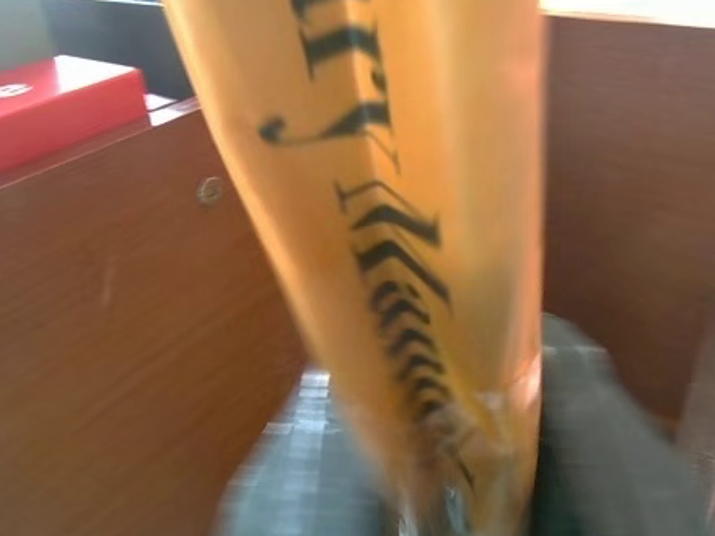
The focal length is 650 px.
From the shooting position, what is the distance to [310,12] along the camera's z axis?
0.146ft

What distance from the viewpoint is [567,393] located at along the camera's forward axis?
69 millimetres

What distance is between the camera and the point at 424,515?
6.0 cm

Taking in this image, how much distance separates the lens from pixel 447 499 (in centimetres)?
6.0

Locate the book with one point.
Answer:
[394,238]

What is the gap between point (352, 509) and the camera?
5.8cm

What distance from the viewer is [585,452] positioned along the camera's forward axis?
0.062m

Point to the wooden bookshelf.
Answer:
[54, 404]
